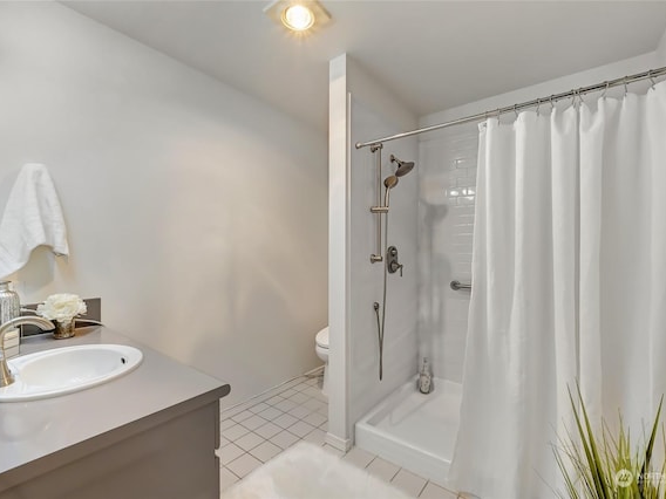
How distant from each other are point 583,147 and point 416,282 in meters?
1.64

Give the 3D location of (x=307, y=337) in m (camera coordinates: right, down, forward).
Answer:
(-0.24, 0.82, 2.90)

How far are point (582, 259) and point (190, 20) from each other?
2.14 metres

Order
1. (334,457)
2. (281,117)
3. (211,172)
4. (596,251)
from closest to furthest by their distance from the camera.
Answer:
(596,251) → (334,457) → (211,172) → (281,117)

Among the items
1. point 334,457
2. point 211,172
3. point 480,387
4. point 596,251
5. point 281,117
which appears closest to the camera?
point 596,251

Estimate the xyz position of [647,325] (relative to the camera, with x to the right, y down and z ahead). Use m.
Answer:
(1.16, 0.28, 1.18)

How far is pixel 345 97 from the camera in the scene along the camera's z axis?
187cm

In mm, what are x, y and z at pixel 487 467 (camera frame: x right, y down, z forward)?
(706, 1006, 1460)

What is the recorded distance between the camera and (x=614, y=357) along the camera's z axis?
1.25 m

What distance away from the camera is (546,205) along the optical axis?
139 centimetres

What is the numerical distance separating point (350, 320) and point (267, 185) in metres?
1.28

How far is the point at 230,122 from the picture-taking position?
2.23 meters

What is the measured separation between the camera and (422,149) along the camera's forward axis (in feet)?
9.04

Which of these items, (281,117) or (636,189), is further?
(281,117)

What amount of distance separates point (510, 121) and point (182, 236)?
2490mm

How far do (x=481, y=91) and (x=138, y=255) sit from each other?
8.50ft

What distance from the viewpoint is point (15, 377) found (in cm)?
90

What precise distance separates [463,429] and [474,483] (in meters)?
0.25

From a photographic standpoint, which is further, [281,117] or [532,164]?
[281,117]

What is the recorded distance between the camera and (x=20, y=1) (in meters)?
1.38

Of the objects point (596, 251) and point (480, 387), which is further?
point (480, 387)

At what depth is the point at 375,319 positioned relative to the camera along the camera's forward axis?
215cm

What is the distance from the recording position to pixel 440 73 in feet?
6.92
